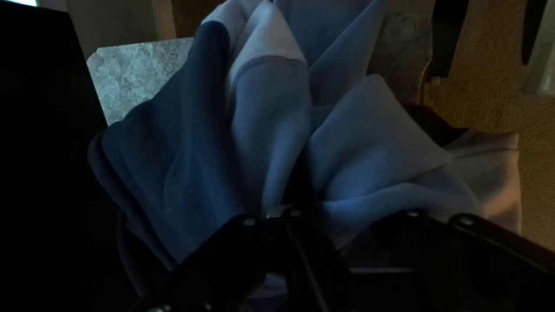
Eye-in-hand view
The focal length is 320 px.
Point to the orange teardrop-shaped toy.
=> Not visible
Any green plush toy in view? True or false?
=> False
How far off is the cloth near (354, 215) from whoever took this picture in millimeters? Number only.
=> 124
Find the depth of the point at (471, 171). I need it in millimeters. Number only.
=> 364
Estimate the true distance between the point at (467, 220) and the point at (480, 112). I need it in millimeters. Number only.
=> 959
